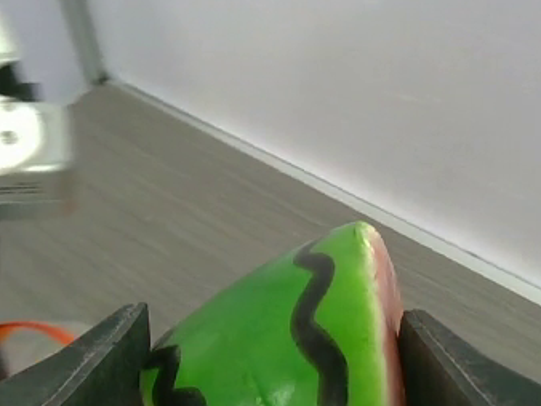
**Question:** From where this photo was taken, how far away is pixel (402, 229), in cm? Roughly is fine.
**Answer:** Looks like 69 cm.

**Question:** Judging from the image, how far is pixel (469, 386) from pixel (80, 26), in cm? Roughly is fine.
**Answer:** 93 cm or so.

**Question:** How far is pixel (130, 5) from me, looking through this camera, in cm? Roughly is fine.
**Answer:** Somewhere near 85 cm.

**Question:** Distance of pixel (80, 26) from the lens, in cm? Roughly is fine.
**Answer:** Pixel (80, 26) sits about 93 cm away.

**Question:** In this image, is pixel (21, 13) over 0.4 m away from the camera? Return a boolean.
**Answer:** true

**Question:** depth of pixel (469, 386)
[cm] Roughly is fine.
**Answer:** 9 cm, roughly.

